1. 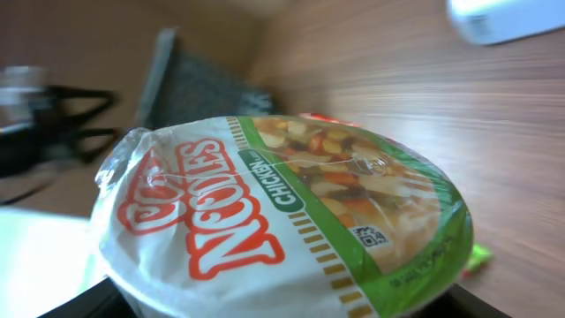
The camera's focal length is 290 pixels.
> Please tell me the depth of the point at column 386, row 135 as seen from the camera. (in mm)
409 millimetres.
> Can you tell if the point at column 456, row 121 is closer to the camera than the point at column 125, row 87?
Yep.
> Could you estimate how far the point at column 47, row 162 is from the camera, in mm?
356 millimetres.
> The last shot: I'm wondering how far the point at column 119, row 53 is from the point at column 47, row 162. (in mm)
524 millimetres.
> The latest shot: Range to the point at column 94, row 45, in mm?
738 millimetres.
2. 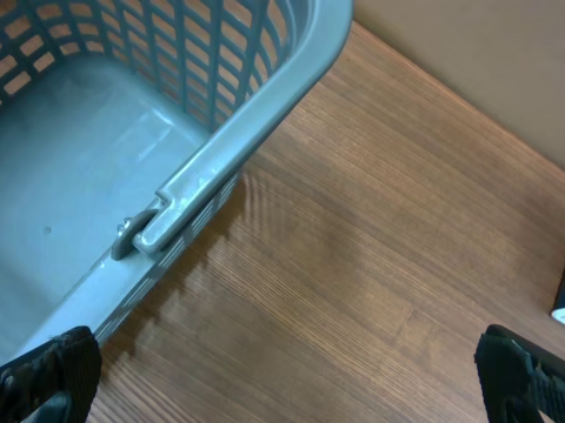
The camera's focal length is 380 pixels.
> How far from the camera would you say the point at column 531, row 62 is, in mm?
418 millimetres.
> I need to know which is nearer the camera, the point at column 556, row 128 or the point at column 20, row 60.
The point at column 20, row 60.
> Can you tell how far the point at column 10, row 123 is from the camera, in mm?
388 millimetres.
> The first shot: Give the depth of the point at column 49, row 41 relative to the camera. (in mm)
695 millimetres.
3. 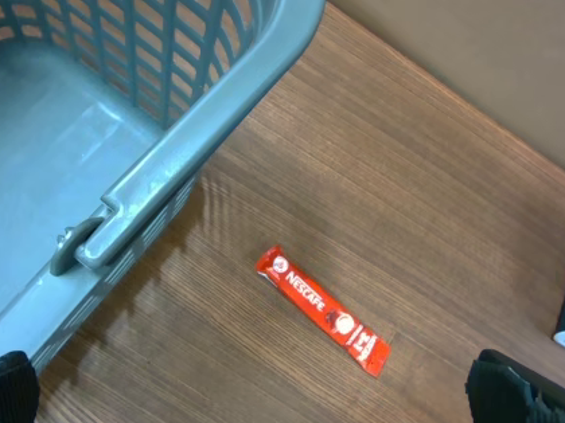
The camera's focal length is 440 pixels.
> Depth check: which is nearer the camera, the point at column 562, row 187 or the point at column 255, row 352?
The point at column 255, row 352.
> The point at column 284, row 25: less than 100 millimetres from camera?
Nope.
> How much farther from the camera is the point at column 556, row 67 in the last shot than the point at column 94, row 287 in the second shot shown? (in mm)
310 millimetres.
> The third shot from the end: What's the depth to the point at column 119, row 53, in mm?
770 millimetres.
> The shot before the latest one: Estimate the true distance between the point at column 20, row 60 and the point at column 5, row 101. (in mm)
47 millimetres.
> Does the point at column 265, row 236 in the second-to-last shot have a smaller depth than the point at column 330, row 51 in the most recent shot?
Yep.
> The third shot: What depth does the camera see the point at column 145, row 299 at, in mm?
395 millimetres.
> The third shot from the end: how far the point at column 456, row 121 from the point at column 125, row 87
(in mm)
787 millimetres.
